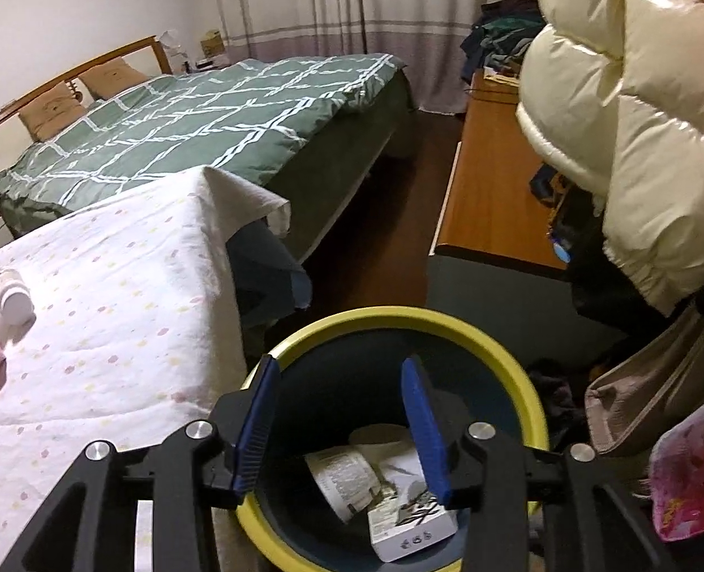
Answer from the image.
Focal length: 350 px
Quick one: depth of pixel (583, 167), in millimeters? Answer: 234
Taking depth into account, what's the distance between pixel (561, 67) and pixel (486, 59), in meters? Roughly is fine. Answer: 1.74
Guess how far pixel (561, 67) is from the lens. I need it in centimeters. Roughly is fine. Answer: 20
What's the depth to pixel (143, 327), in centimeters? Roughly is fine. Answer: 24
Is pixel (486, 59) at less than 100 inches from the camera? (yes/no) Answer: yes
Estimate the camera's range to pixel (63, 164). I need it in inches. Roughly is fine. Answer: 46
